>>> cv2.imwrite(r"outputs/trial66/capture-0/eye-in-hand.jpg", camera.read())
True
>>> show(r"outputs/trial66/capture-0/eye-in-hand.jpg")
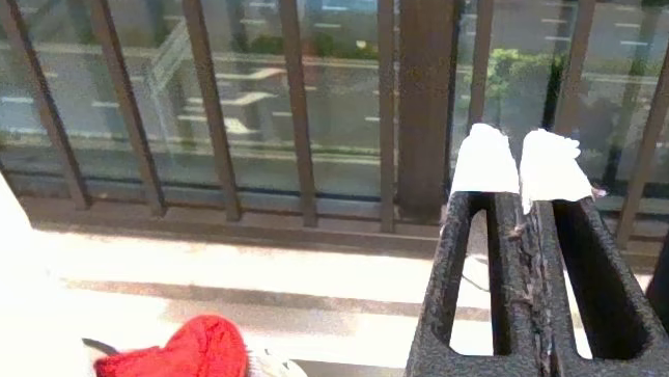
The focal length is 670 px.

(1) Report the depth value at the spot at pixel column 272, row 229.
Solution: 117 centimetres
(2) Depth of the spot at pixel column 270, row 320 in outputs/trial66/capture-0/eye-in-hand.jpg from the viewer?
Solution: 121 centimetres
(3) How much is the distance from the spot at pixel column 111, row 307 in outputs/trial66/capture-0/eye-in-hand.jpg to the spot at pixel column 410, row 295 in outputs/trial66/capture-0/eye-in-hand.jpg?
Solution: 57 centimetres
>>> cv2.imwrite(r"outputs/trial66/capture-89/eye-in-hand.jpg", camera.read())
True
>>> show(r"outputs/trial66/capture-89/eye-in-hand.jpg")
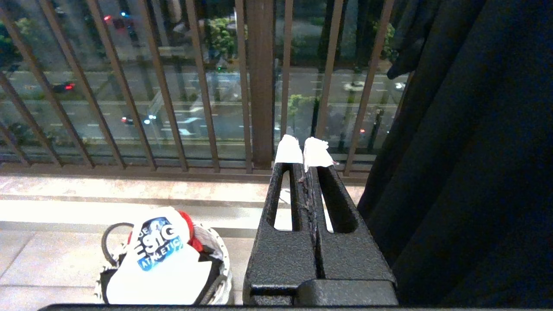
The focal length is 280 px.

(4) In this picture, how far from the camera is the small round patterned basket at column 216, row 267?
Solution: 79 centimetres
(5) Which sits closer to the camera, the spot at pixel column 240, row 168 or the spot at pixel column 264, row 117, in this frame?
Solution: The spot at pixel column 264, row 117
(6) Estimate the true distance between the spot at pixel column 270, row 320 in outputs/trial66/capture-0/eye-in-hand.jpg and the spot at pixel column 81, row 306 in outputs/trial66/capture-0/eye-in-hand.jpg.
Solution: 35 centimetres
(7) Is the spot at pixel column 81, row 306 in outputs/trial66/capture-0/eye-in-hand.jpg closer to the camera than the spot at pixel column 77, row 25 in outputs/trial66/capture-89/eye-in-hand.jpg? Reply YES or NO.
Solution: NO
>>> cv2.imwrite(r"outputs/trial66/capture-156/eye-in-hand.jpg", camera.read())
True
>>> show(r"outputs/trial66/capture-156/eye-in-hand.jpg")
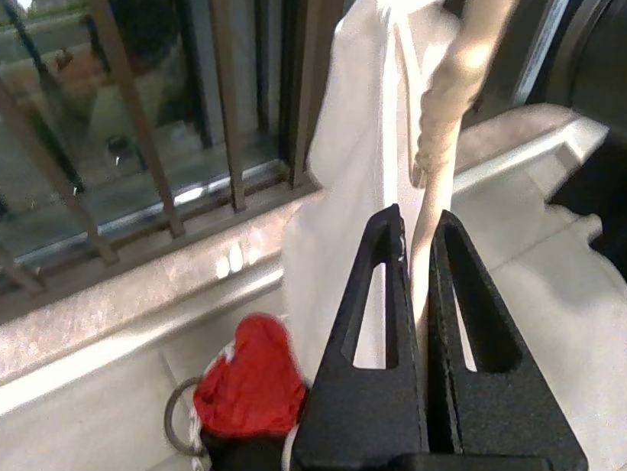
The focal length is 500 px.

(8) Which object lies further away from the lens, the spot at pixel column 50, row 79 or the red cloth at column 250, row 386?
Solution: The red cloth at column 250, row 386
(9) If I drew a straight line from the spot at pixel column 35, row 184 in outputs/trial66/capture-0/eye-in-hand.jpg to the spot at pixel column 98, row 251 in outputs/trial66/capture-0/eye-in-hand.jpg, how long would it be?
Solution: 17 centimetres
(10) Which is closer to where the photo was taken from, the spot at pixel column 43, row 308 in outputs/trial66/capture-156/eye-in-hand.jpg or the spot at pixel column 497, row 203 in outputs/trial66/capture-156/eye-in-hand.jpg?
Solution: The spot at pixel column 43, row 308 in outputs/trial66/capture-156/eye-in-hand.jpg
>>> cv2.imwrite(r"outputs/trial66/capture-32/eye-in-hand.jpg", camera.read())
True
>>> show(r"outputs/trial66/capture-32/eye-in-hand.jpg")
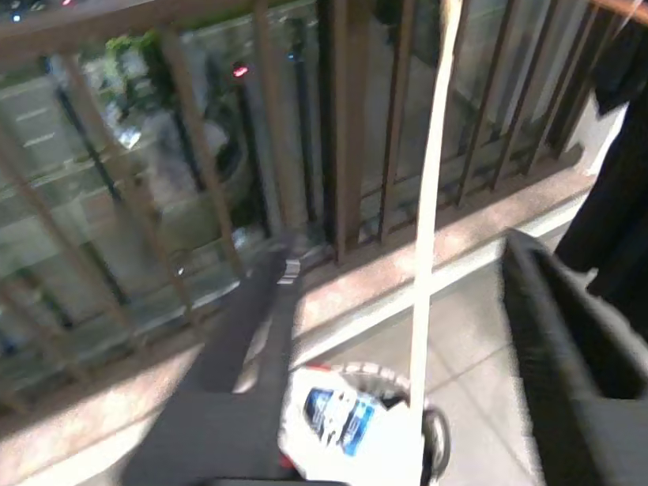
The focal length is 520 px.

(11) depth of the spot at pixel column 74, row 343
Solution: 112 centimetres
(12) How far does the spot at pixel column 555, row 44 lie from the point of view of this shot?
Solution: 118 centimetres
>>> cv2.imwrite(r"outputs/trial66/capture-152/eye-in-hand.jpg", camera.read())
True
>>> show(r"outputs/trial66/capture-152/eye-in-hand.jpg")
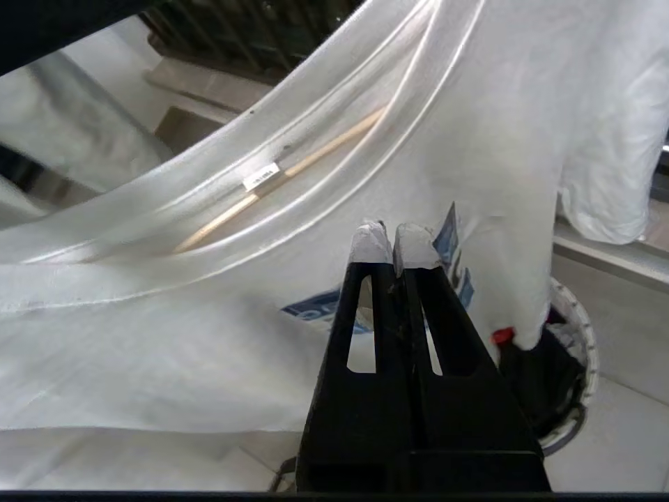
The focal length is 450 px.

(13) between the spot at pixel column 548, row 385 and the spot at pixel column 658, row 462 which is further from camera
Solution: The spot at pixel column 658, row 462
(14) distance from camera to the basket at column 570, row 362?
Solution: 78 centimetres
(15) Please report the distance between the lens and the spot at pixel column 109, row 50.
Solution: 139 centimetres
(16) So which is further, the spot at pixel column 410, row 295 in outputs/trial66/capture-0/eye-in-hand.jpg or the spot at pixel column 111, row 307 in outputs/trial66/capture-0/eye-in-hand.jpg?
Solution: The spot at pixel column 111, row 307 in outputs/trial66/capture-0/eye-in-hand.jpg
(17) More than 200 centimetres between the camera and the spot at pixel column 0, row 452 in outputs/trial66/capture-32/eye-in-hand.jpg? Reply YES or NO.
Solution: NO
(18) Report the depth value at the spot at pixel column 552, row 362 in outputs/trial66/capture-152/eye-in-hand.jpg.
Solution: 80 centimetres
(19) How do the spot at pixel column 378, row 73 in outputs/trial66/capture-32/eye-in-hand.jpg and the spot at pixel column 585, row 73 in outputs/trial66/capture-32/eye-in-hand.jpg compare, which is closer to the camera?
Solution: The spot at pixel column 378, row 73 in outputs/trial66/capture-32/eye-in-hand.jpg
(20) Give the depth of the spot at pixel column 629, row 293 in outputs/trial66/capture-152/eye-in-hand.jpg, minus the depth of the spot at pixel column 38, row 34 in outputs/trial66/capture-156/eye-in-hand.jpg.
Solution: 45 centimetres
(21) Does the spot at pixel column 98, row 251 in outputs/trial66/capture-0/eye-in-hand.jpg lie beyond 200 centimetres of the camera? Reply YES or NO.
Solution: NO
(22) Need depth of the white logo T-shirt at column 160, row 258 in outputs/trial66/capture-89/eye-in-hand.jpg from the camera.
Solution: 75 centimetres
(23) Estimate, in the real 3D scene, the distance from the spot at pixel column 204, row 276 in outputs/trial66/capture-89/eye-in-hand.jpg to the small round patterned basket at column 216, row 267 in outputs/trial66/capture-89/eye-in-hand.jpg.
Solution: 4 centimetres
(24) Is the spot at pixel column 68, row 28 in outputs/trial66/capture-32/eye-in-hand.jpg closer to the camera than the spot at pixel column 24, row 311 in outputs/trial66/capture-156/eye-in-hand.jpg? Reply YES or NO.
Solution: YES
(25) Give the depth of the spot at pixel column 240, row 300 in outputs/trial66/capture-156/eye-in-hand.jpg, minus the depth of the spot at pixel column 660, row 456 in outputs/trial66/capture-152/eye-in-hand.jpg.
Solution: 34 centimetres
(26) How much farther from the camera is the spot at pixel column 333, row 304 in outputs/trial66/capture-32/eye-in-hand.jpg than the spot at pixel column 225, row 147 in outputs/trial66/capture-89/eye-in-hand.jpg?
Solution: 22 centimetres
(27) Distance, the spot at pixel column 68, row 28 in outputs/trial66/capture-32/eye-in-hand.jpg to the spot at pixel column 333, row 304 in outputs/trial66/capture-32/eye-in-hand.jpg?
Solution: 88 centimetres
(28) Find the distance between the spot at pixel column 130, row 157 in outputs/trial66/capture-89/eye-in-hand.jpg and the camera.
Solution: 117 centimetres
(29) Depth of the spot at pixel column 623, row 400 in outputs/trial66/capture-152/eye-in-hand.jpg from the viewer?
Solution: 98 centimetres
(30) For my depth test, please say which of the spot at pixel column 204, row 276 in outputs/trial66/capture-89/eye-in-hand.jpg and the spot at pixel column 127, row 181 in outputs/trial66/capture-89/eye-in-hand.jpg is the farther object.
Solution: The spot at pixel column 127, row 181 in outputs/trial66/capture-89/eye-in-hand.jpg
